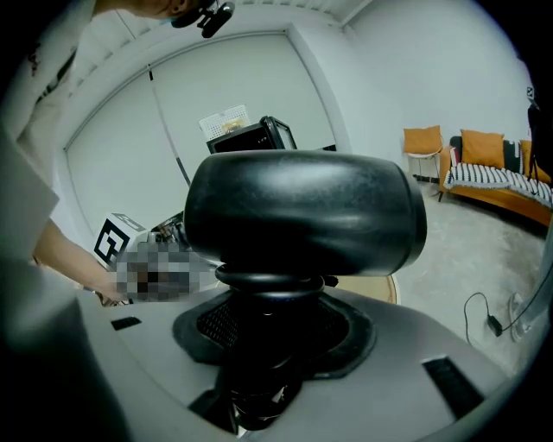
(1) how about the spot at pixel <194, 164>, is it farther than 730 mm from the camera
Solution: yes
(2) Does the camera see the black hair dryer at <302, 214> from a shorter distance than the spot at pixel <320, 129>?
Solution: yes
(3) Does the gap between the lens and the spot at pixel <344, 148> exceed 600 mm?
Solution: yes
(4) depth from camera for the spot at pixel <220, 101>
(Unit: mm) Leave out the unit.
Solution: 1001
